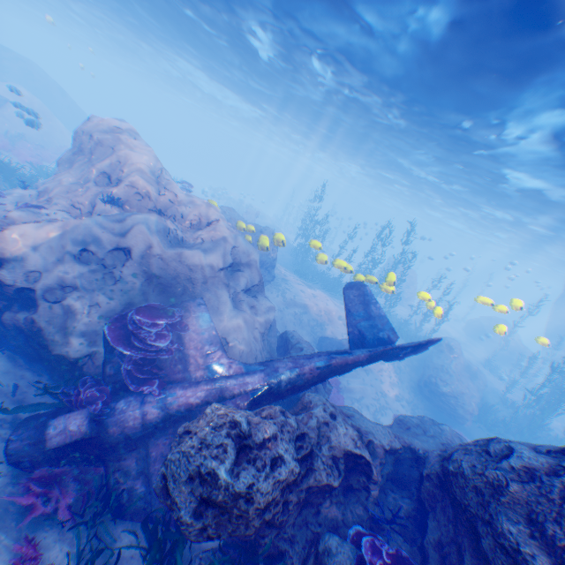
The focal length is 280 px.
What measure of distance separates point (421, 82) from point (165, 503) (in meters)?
16.6

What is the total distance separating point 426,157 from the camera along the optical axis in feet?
70.0

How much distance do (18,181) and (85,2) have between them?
68.8 ft

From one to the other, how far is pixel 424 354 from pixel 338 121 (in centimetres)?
1953

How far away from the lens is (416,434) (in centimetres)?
746

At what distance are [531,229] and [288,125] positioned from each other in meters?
27.4

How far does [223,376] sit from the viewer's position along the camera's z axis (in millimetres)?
6660

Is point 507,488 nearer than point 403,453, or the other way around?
point 507,488

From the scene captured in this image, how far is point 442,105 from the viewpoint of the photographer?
13.4m

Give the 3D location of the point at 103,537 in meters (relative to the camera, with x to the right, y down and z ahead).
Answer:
(-3.28, 4.67, 5.18)

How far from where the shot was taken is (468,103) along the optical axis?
40.3 feet

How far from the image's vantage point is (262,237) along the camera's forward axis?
38.7 feet

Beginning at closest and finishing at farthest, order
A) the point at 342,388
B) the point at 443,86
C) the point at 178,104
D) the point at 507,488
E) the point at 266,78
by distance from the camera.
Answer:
the point at 507,488 → the point at 443,86 → the point at 342,388 → the point at 266,78 → the point at 178,104

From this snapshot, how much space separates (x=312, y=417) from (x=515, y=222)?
105 ft

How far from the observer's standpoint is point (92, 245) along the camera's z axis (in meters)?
7.94

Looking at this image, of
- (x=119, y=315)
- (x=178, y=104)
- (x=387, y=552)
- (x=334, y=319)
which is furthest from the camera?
(x=178, y=104)

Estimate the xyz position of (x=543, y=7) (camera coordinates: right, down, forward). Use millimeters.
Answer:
(6457, -6806, 6992)

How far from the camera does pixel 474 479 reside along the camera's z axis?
4.23 metres

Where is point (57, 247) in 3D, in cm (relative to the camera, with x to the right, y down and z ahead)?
(-598, -93, 752)

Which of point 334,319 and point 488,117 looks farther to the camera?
point 334,319

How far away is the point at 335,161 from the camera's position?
1642 inches

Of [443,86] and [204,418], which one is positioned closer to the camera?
[204,418]

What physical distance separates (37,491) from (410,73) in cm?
1775
